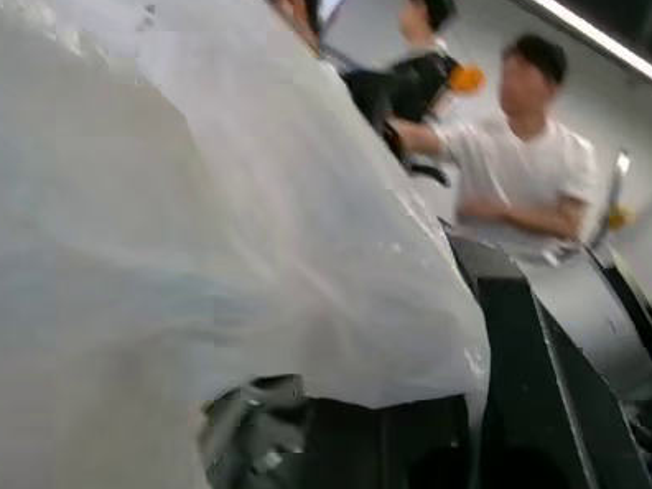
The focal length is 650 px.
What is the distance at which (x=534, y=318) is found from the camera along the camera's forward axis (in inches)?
2.71

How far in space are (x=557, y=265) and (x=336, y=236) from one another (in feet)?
0.918

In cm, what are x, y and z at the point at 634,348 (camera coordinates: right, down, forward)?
(13.4, 4.5, 27.2)

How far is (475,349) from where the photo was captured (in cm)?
6.5

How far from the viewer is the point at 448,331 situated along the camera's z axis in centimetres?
6.5

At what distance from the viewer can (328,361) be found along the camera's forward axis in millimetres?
68

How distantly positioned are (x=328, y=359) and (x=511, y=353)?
0.062ft

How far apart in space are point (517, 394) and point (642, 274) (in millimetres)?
246

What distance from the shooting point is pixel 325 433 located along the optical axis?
65 mm

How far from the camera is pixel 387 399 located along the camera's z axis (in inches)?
2.60

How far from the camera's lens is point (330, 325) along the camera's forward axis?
0.223 ft

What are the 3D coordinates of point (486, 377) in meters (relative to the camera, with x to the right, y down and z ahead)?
(0.016, 0.013, 0.064)

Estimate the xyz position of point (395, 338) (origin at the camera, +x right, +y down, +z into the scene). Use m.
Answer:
(0.007, 0.010, 0.066)

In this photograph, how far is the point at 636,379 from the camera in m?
0.275

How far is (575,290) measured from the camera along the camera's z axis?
0.296 meters
